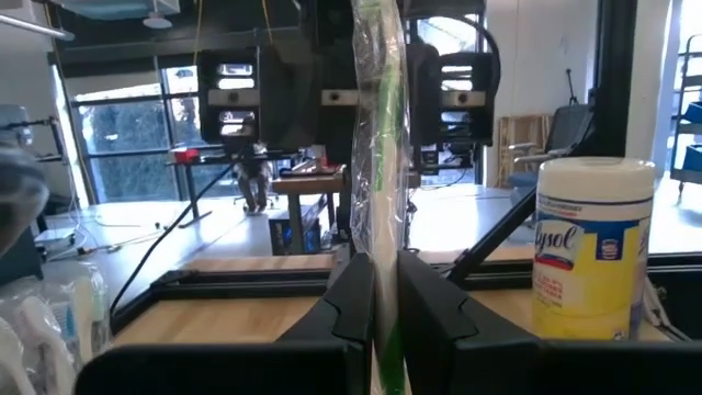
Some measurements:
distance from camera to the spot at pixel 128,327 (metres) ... 0.5
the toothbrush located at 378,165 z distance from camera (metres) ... 0.1
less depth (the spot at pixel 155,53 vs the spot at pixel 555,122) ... spot at pixel 555,122
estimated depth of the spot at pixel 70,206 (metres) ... 4.4
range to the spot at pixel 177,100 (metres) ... 4.7
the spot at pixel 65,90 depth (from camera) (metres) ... 4.7
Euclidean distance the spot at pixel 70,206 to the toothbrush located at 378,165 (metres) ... 5.5
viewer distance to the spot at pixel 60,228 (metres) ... 4.0
